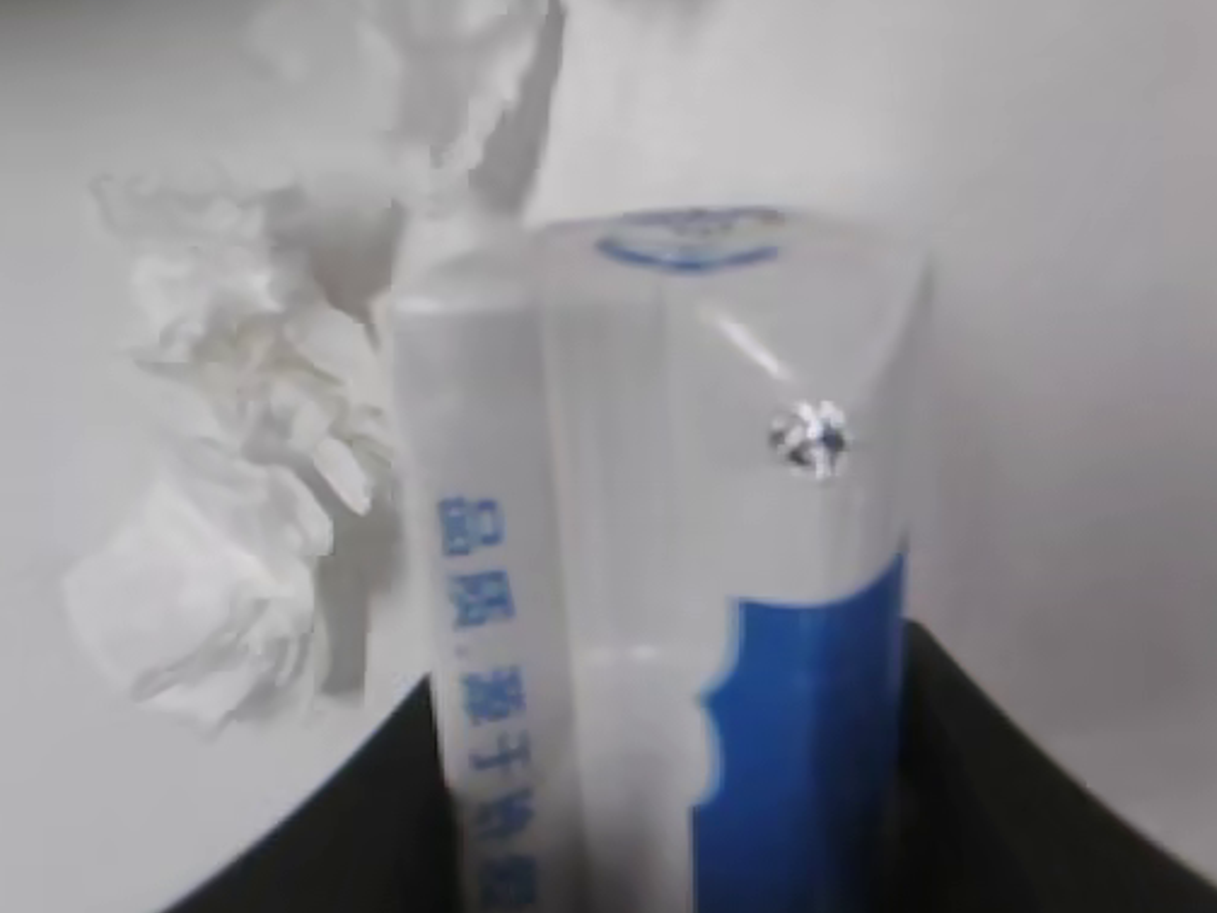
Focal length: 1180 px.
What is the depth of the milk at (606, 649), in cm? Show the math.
Physical size ≈ 3.6 cm
Edges: (434, 668), (902, 617)
Apparent size = sqrt((902 - 434)^2 + (668 - 617)^2) = 471 px
Depth = focal length * physical size / apparent size = 1180 * 3.6 / 471 = 9.0 cm
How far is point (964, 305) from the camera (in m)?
0.207
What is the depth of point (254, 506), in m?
0.224
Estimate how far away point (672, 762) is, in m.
0.089
